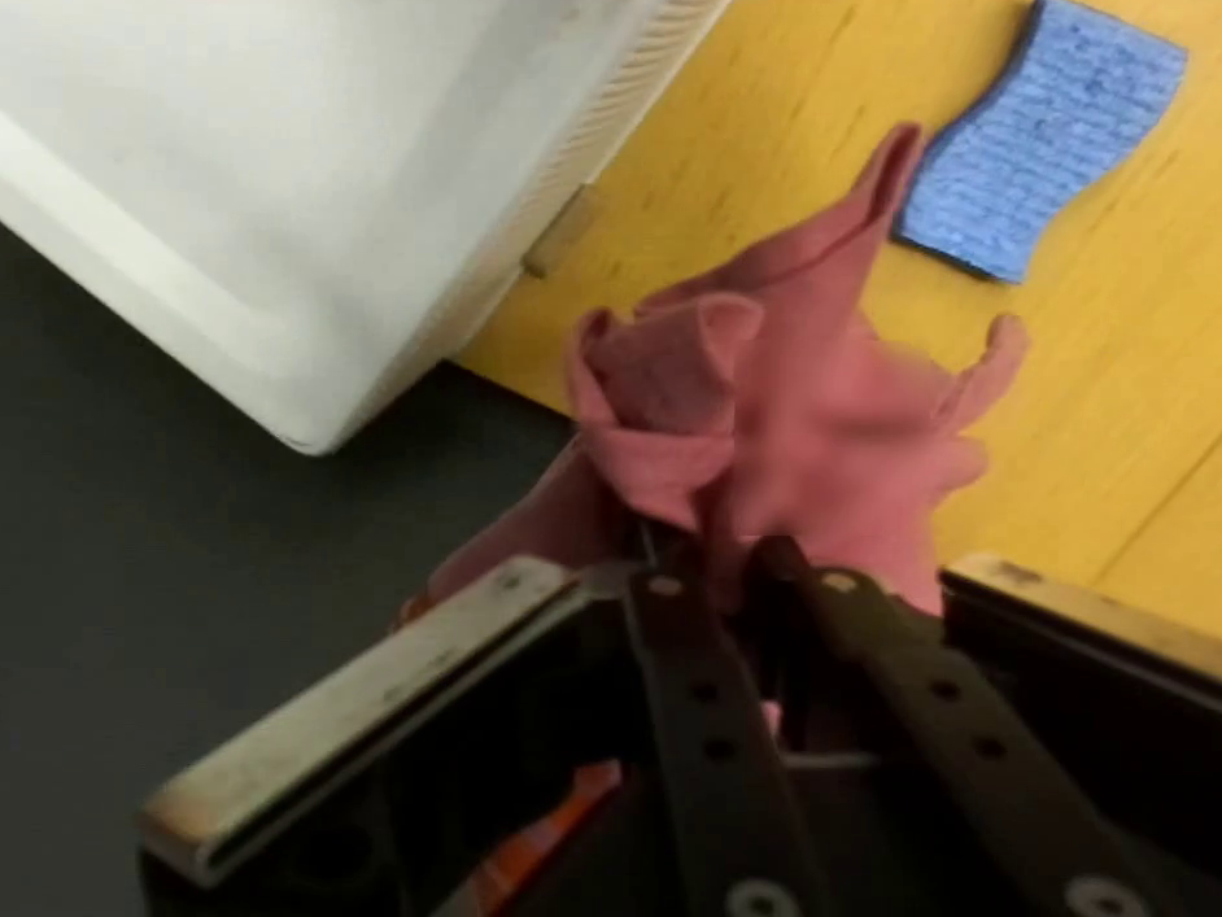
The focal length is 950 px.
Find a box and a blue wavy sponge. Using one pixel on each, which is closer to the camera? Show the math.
Box: pixel (228, 153), depth ≈ 37.1 cm
Blue wavy sponge: pixel (1046, 139), depth ≈ 41.9 cm
Depths: 37.1 < 41.9
Closer: box
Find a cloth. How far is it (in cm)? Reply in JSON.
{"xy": [838, 426], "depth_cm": 16.1}
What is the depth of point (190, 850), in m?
0.083
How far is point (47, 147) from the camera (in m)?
0.392
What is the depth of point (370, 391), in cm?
38.8
